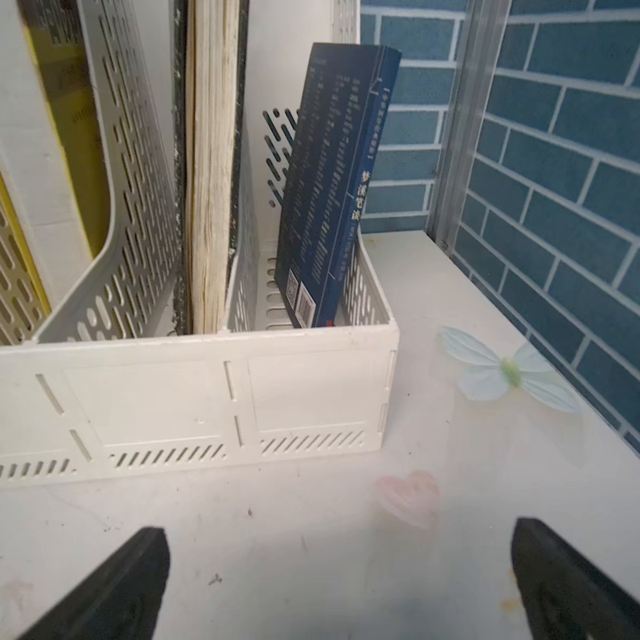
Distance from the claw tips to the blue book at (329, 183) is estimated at 20.1 cm.
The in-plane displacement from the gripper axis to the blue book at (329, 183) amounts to 0.1 cm to the left and 6.2 cm up.
